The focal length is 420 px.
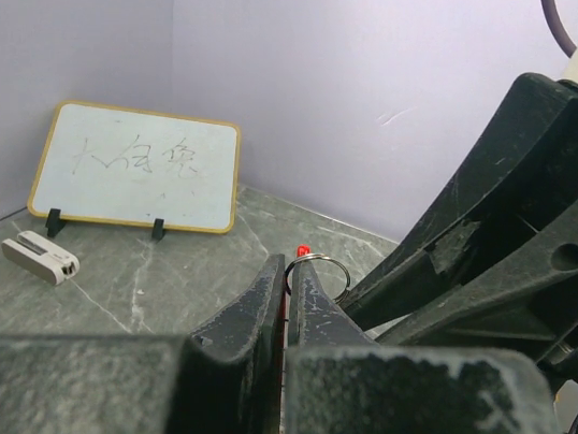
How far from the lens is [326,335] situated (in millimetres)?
79

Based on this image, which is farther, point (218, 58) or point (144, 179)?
point (218, 58)

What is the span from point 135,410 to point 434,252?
136 millimetres

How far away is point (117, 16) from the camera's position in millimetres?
719

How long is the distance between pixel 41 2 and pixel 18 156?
22.8 centimetres

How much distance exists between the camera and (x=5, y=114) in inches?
24.47

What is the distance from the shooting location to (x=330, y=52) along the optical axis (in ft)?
2.376

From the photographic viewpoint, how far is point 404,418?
3.3cm

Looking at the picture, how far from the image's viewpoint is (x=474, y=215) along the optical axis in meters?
0.149

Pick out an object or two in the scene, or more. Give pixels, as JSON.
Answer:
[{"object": "keyring", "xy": [317, 274]}]

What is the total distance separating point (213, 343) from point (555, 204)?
0.137 metres

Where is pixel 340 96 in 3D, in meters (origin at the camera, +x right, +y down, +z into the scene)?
(0.092, -0.217, 0.751)

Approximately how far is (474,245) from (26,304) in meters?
0.540

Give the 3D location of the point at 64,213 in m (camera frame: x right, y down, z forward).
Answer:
(-0.330, -0.006, 0.633)

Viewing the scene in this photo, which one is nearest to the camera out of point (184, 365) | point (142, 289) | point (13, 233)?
point (184, 365)

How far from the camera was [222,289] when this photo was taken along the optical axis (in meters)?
0.594

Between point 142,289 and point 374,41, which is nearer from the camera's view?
point 142,289

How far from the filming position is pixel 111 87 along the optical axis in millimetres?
766
